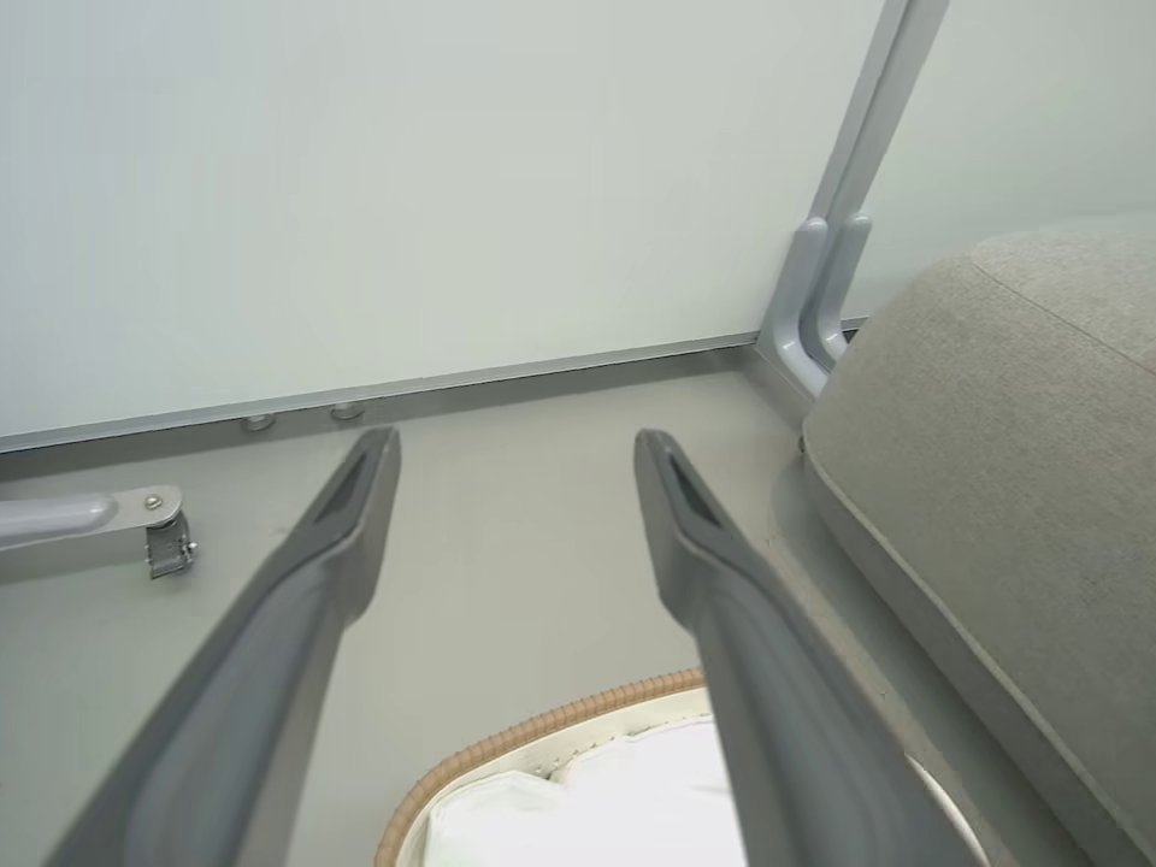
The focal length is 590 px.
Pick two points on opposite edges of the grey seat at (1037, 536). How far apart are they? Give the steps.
Physical span: about 42.2 cm
Edges: (1037, 234), (1037, 789)
Span in the image = 789 - 234 = 555 px
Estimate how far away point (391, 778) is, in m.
0.485
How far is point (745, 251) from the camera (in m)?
0.713
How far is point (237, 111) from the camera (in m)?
0.481
